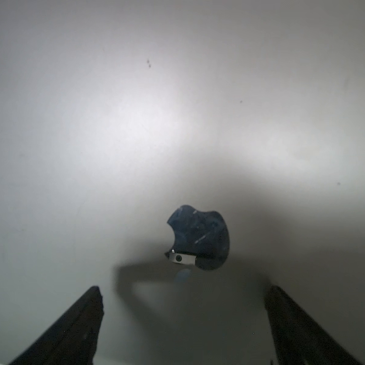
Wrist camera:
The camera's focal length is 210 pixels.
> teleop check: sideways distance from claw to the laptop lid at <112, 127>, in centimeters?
3.3 cm to the left
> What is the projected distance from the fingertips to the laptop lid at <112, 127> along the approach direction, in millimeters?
around 28 mm
